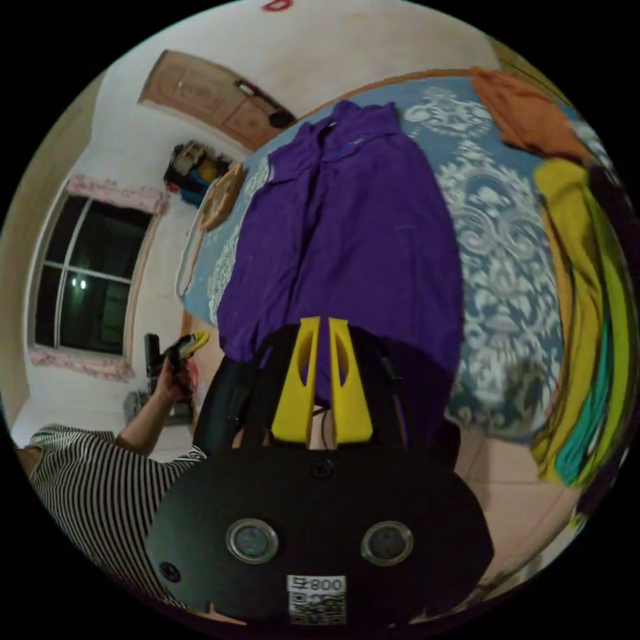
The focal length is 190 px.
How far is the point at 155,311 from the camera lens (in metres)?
2.27

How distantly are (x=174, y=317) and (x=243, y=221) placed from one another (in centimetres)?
287.1

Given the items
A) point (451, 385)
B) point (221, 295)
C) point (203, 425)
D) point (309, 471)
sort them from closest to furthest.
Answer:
point (309, 471) → point (451, 385) → point (203, 425) → point (221, 295)

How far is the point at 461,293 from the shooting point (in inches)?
8.01

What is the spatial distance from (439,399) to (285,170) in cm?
71.6

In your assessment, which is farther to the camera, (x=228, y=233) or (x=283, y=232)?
(x=228, y=233)

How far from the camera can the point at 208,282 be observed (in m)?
0.81

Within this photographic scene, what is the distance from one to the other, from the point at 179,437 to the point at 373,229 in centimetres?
389.7

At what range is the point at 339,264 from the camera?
0.33m

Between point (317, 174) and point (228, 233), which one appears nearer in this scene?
point (317, 174)

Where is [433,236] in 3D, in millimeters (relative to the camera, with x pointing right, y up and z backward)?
(161, 126, -218)

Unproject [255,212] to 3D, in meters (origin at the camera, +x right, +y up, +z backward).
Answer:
(-0.216, 0.384, -0.545)

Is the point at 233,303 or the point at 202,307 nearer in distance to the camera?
the point at 233,303

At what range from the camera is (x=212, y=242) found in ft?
2.89

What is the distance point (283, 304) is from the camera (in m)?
0.40

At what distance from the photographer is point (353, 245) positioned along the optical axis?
0.31m

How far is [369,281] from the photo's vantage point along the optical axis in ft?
0.95

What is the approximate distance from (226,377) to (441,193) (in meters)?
0.62

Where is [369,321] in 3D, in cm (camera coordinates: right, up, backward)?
(7.7, 0.8, -28.0)

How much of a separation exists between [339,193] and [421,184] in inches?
6.88

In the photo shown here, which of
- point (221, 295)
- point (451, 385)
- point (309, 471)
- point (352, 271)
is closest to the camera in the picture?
point (309, 471)

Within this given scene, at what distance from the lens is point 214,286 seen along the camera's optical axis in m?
0.75

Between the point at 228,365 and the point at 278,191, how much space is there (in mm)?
541
